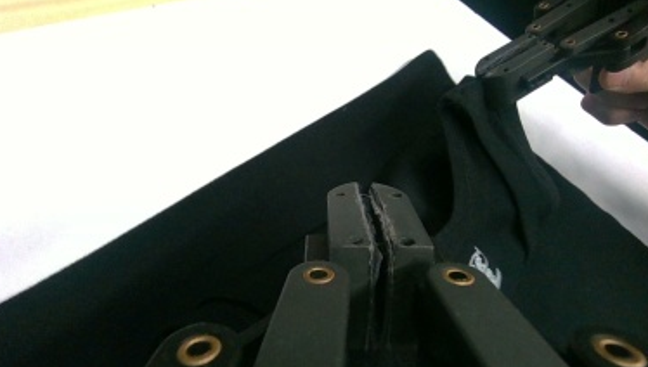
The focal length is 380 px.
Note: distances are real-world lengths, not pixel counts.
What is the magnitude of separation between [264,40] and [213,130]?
10.5 cm

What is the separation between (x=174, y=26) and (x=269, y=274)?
0.596 feet

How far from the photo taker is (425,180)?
0.792 feet

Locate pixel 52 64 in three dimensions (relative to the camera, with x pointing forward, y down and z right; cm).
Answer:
(19.6, -6.1, -13.9)

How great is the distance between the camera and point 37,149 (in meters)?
0.166

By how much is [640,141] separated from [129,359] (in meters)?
0.580

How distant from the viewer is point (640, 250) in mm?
303

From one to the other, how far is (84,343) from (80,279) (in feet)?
0.078

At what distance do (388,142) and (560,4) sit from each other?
0.441 feet

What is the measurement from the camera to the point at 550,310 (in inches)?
8.83

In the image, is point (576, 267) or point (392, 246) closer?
point (392, 246)

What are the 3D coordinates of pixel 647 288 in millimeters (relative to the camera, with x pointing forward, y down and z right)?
(274, 79, 243)

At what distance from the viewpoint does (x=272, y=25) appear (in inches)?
11.70

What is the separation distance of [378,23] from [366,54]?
6.7 cm

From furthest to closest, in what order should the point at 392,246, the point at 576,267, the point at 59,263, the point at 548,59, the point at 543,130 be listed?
the point at 543,130 > the point at 576,267 > the point at 548,59 > the point at 59,263 > the point at 392,246

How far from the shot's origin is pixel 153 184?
178mm

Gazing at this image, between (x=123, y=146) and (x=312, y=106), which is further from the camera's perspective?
(x=312, y=106)

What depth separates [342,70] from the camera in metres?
0.297

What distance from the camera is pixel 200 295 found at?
0.153m

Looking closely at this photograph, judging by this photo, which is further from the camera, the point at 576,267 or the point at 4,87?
the point at 576,267

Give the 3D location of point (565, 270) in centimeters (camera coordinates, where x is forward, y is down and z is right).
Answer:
(25.0, 6.0, 16.4)

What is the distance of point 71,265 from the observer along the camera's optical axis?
143 millimetres

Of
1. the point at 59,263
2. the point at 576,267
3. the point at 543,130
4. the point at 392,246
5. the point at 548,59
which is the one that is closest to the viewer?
the point at 392,246
